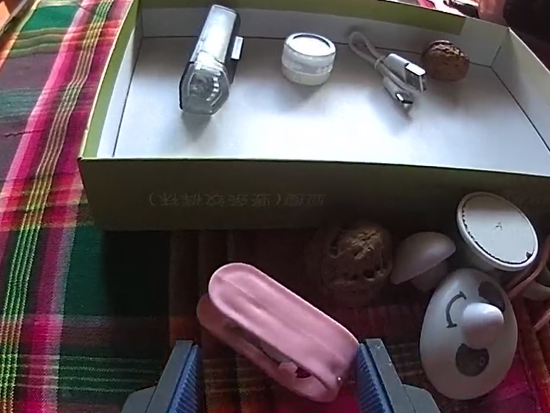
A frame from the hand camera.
If the only one of the walnut and the jar left unmoved is the one nearest the lens, is the jar left unmoved?
[A] no
[B] yes
[A]
Picture a shutter sliding up over the image from the bottom. Which gets covered first: the walnut or the jar?
[A] the walnut
[B] the jar
[A]
Which side border of the image, right or left, has less space between it and the white egg-shaped toy?
[A] left
[B] right
[B]
A robot must accept the correct claim about distance to the camera. Which does it accept: the walnut is nearer or the jar is nearer?
[A] the jar is nearer
[B] the walnut is nearer
[B]
If some code reports x(the small white cap at 420,254) < x(the light) for this photo, which way across the image, left or right, does its x-axis run?
[A] left
[B] right
[A]
If the wrist camera were rolled a half turn about its viewing axis before the shot, which side of the jar would the white egg-shaped toy appear on, right or left?
[A] right
[B] left
[B]
